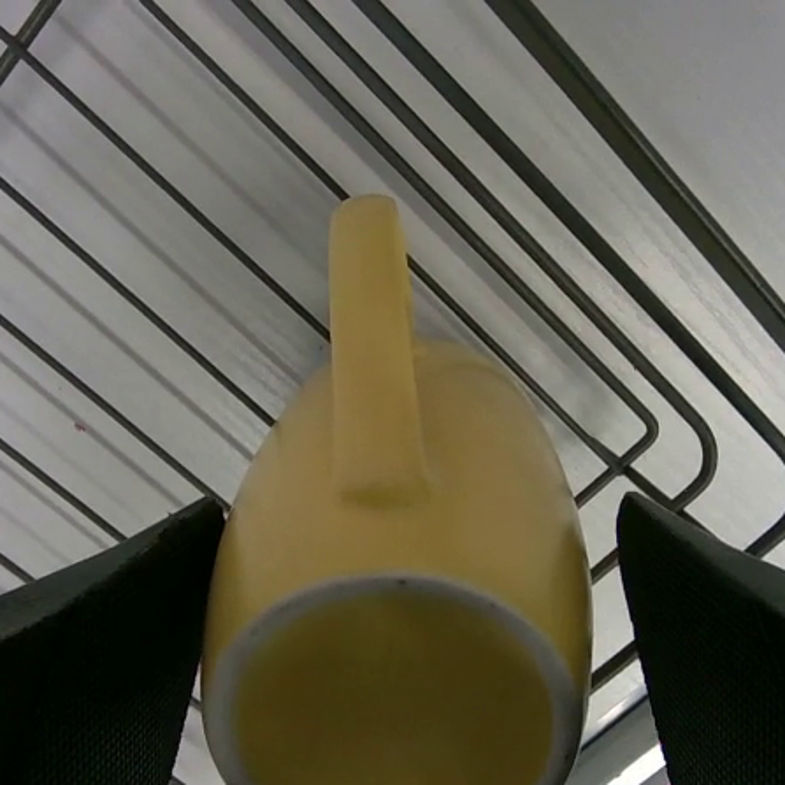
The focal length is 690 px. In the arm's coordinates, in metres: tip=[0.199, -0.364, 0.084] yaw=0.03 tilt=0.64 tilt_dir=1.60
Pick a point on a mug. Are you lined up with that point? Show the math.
Mug: pixel (399, 619)
Where the gripper would land, going straight down: (415, 510)
Offset right in the image: about -0.002 m
Offset up in the image: about 0.005 m (as if seen from straight overhead; perspective puts the point's pixel below the landing spot)
Image right, in the arm's axes = (cos(yaw), sin(yaw)) = (cos(0.03), sin(0.03)) = (1.000, 0.030)
Image up, in the arm's axes = (-sin(yaw), cos(yaw)) = (-0.030, 1.000)
Move = offset right * image right + offset up * image up = -0.002 * (1.000, 0.030) + 0.005 * (-0.030, 1.000) = (-0.002, 0.005) m
New position = tip + move = (0.199, -0.364) + (-0.002, 0.005) = (0.197, -0.359) m
Length of the move = sqrt((-0.002)^2 + 0.005^2) = 0.005 m
Lined up (within 0.02 m)? 0.005 < 0.02, so yes
